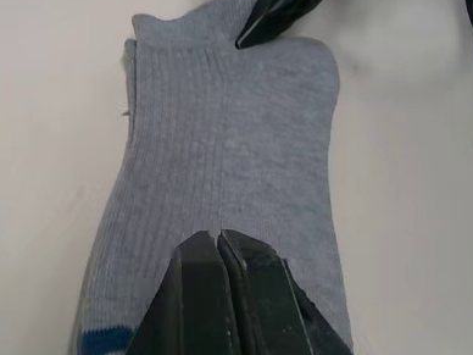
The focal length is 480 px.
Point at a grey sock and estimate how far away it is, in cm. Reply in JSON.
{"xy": [229, 123], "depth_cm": 17.7}
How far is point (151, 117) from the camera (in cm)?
18.0
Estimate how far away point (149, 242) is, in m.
0.135
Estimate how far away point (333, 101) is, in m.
0.207
